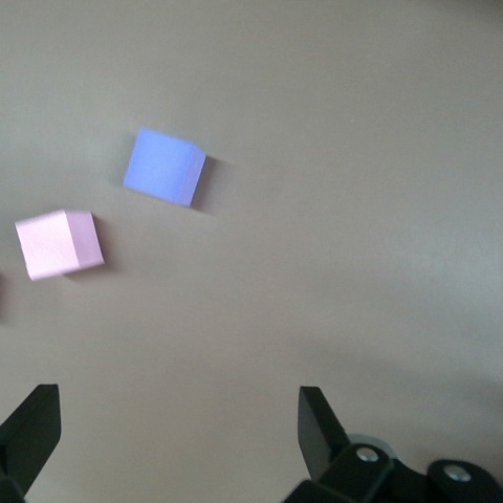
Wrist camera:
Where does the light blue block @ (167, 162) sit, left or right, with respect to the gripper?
left
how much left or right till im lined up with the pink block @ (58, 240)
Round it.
14 cm left
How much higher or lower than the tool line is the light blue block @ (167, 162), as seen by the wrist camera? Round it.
13 cm up
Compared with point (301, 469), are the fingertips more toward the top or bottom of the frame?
top
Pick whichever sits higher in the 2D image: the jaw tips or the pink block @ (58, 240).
the pink block @ (58, 240)
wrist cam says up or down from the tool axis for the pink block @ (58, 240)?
up
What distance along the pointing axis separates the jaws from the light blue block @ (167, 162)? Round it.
25 cm
